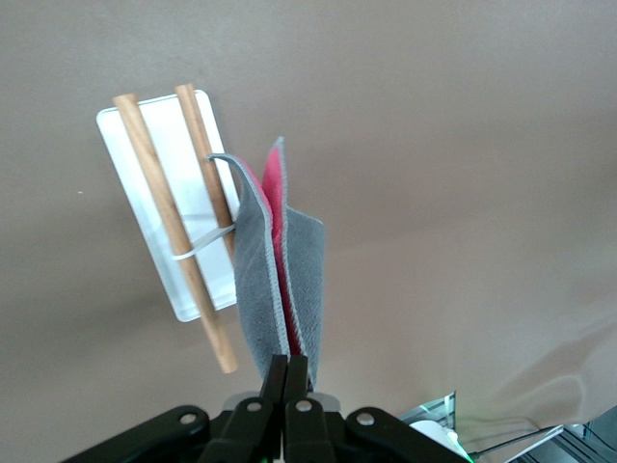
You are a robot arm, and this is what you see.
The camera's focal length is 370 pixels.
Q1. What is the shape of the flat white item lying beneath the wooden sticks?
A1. It is a rectangle with rounded corners.

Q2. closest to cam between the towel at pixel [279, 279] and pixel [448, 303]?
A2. The towel at pixel [279, 279] is nearer the lens.

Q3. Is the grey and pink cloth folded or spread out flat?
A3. Folded

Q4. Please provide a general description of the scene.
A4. A black gripper at the bottom of the view is holding a grey and pink cloth above a plain, light brownish surface. Beside the cloth are a white tray-like item and two wooden sticks. Part of some equipment is visible in the lower right corner.

